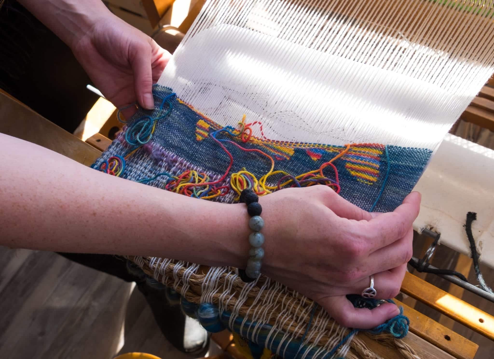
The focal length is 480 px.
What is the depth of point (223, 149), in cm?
42.4
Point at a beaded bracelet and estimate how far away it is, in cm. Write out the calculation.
Position in the image: (253, 237)
Opposite edges: (252, 190), (252, 281)
Size in the image = 281 − 190 = 91 px
True size ≈ 6.7 cm
Distance = focal length × true size ÷ size in the image = 480 × 6.7 ÷ 91 = 35.3 cm
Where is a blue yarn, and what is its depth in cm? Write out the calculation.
Position in the image: (384, 180)
Opposite edges: (371, 211), (387, 145)
Size in the image = √((387 − 371)² + (211 − 145)²) = 68 px
True size ≈ 5.7 cm
Distance = focal length × true size ÷ size in the image = 480 × 5.7 ÷ 68 = 40.2 cm
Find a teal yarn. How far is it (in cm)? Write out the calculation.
Position in the image: (389, 325)
Opposite edges: (347, 295), (407, 333)
Size in the image = √((407 − 347)² + (333 − 295)²) = 71 px
True size ≈ 5.4 cm
Distance = focal length × true size ÷ size in the image = 480 × 5.4 ÷ 71 = 36.5 cm
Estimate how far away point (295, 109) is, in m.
0.444
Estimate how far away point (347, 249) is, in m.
0.345
